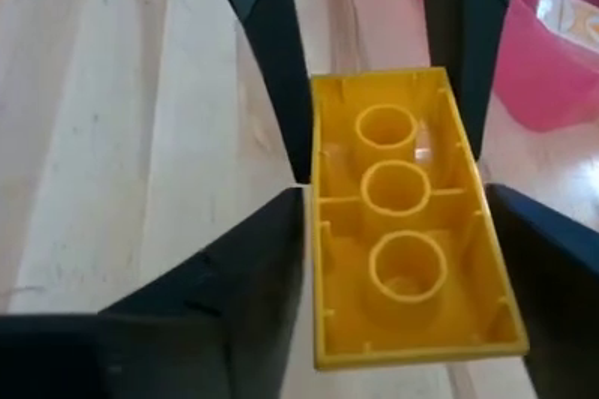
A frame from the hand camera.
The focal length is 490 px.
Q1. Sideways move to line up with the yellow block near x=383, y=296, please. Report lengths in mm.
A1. 7 millimetres left

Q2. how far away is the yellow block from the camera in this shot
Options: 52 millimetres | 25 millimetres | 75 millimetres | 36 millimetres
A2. 75 millimetres

